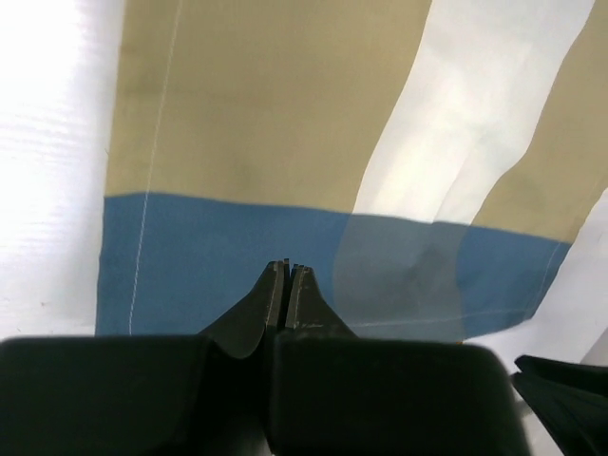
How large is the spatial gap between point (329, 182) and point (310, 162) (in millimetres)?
21

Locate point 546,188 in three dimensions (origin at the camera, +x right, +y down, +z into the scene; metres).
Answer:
(0.232, -0.041, 0.353)

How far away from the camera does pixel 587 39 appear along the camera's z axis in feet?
0.895

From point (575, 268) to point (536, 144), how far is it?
0.255 meters

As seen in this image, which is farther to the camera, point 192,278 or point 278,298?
point 192,278

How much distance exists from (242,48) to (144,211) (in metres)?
0.099

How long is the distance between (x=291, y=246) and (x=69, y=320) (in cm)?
14.4

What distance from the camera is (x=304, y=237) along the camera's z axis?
0.860 ft

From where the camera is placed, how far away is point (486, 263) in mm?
378

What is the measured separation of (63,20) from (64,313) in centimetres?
15.6

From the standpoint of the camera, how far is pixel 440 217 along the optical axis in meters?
0.303

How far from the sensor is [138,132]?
182 millimetres

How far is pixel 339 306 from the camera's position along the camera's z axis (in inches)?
12.11

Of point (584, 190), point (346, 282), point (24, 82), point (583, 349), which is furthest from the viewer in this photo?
point (583, 349)

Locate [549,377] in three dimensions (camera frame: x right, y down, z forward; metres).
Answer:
(0.233, 0.139, 0.350)

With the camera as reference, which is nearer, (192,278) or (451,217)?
(192,278)

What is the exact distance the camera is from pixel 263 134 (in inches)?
8.24

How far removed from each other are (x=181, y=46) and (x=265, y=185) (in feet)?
0.285

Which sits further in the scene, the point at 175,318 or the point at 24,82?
the point at 175,318

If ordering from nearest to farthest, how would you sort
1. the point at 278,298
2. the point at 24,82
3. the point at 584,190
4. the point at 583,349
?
1. the point at 278,298
2. the point at 24,82
3. the point at 584,190
4. the point at 583,349

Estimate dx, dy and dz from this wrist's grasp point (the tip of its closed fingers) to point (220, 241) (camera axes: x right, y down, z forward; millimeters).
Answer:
(-46, -10, 86)

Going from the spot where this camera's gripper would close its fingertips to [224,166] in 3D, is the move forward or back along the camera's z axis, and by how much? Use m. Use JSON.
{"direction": "forward", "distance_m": 0.060}

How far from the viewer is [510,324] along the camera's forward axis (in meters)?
0.469

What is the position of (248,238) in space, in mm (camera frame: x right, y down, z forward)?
(-36, 5, 243)

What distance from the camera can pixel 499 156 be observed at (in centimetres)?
29.1

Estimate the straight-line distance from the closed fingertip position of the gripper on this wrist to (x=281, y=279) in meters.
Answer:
0.025

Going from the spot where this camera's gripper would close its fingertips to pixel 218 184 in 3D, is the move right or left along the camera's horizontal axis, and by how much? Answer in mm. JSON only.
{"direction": "left", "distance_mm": 43}
